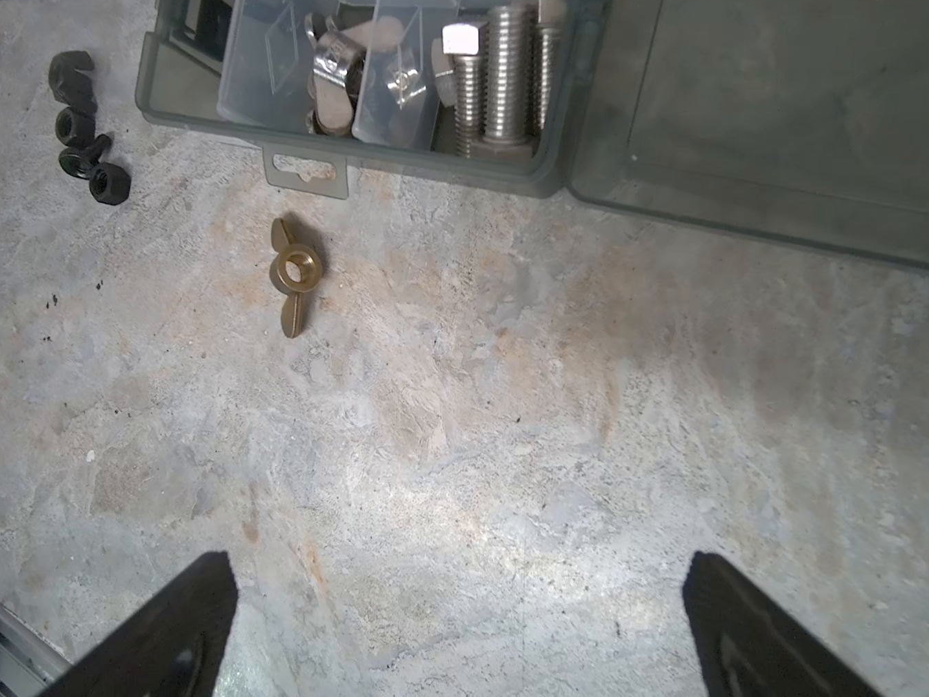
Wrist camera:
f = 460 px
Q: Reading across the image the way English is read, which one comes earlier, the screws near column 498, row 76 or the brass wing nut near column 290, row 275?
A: the brass wing nut
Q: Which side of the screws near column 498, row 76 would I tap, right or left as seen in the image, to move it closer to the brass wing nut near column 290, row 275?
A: right
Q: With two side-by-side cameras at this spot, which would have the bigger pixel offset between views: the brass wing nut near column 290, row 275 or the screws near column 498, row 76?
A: the screws
